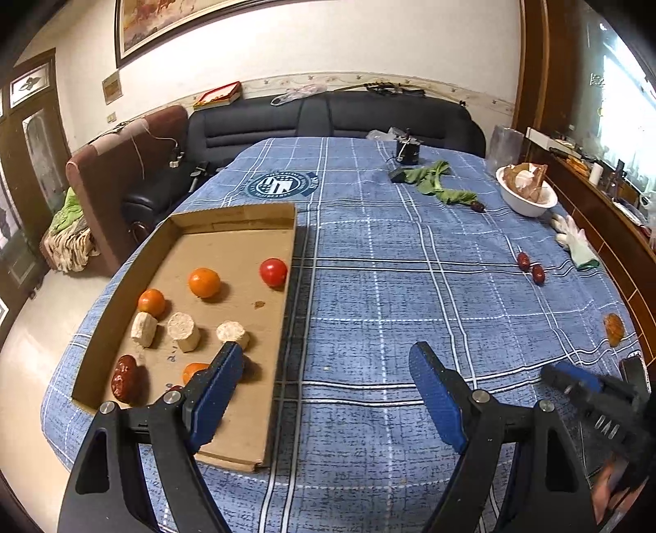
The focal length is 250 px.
From the camera's viewpoint, should the dark red date located at [124, 378] be moved right or left to close the sideways gap to the red tomato located at [273, 272]?
Answer:
right
Would the dark red date located at [124, 378] need a longer hook than the red tomato located at [273, 272] to pull it in to the camera?
Answer:
no
Would an on-camera flash light the red tomato located at [273, 272] more strongly than the dark red date located at [124, 378]?
Answer:
no
Compared with the red tomato located at [273, 272], which side edge of the frame is the dark red date located at [124, 378] farther from, left or right?
Answer:
right
